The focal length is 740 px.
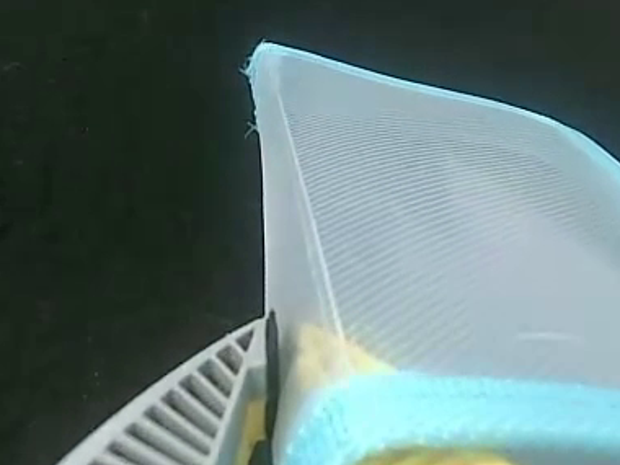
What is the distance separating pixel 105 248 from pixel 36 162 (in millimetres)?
52

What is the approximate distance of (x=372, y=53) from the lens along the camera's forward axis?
0.383 meters

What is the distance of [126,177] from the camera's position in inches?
12.07

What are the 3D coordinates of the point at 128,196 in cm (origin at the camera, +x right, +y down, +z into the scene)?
(-7.2, -1.4, 30.0)

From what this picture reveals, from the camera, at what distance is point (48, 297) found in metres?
0.266

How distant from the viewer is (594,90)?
1.282 feet

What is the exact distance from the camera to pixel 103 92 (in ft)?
1.105

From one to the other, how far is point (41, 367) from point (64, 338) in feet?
0.040

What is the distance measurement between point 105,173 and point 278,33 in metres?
0.128

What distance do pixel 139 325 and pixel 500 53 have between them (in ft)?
0.818

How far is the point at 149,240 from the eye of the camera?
28.8 cm

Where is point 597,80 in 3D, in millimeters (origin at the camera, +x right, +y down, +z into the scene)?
(157, -83, 396)

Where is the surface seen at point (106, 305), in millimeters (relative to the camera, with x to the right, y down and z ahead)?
(-71, 26, 267)

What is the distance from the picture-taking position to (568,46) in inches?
16.29

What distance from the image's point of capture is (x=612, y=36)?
1.401ft

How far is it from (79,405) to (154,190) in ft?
0.315

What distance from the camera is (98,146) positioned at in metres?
0.315

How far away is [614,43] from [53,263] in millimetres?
329
